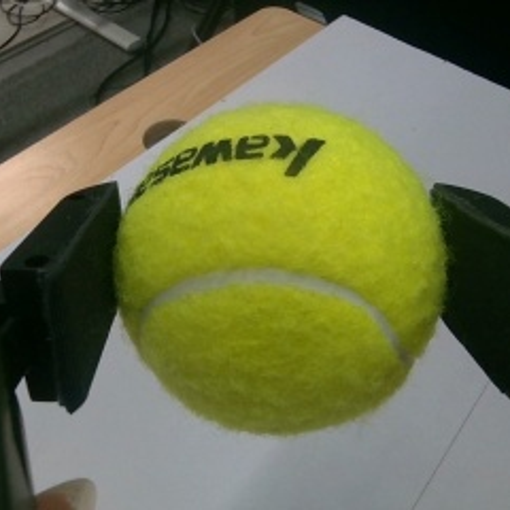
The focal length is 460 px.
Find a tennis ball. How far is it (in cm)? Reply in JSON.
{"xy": [279, 249], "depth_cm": 6.1}
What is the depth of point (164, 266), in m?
0.07
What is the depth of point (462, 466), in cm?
24.7
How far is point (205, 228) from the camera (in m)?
0.06
